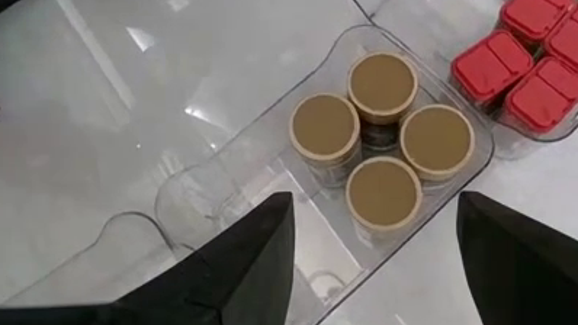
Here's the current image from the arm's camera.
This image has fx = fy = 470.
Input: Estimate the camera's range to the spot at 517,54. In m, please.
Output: 0.398 meters
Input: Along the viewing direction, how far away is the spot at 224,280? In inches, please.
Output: 2.6 inches
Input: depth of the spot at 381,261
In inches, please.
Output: 18.1 inches
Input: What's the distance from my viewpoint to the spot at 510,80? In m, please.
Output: 0.394 meters
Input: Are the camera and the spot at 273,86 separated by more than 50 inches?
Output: no
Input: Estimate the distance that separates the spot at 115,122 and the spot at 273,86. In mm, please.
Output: 184 millimeters
